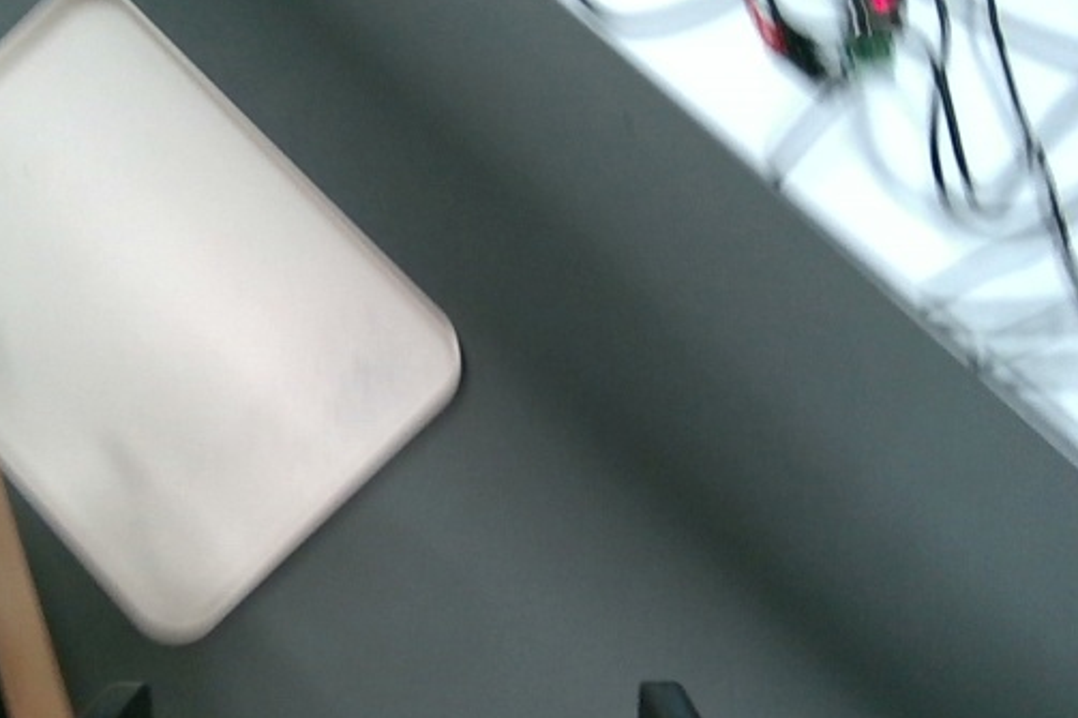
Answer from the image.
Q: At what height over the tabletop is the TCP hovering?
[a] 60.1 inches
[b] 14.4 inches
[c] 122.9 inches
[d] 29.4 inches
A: b
